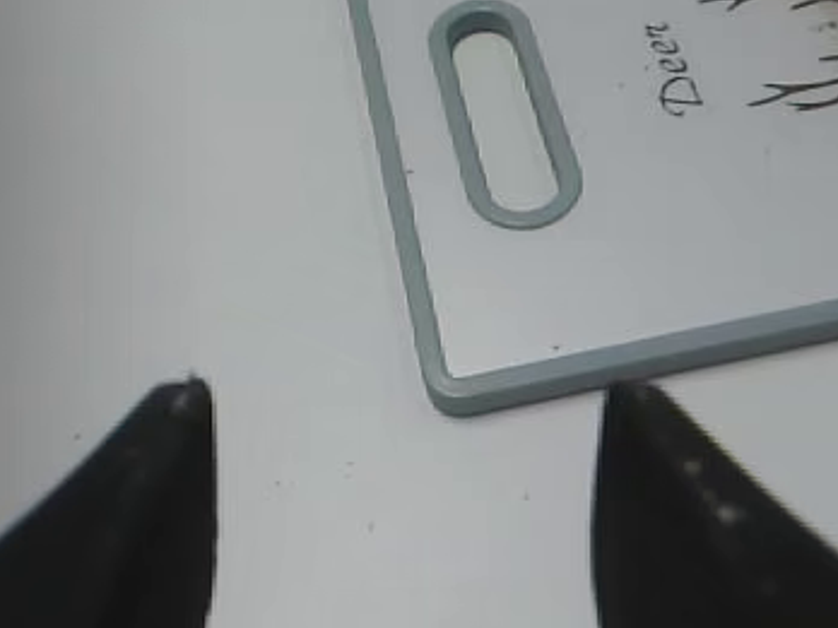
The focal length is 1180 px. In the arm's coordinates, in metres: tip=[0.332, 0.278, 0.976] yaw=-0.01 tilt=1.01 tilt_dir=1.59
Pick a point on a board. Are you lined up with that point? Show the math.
Board: pixel (569, 314)
Going straight down, the gripper lands: below the picture
Gap right in the picture ≈ 0.048 m
Gap up in the picture ≈ 0.140 m
Picture right, in the arm's axes = (cos(yaw), sin(yaw)) = (cos(-0.01), sin(-0.01)) = (1.000, -0.010)
Picture up, in the arm's axes = (-sin(yaw), cos(yaw)) = (0.010, 1.000)
Move = gap right * picture right + gap up * picture up = 0.048 * (1.000, -0.010) + 0.140 * (0.010, 1.000) = (0.049, 0.140) m
New position = tip + move = (0.332, 0.278) + (0.049, 0.140) = (0.381, 0.418) m
Length of the move = sqrt(0.049^2 + 0.140^2) = 0.148 m
Lined up (within 0.02 m)? 0.148 >= 0.02, so no
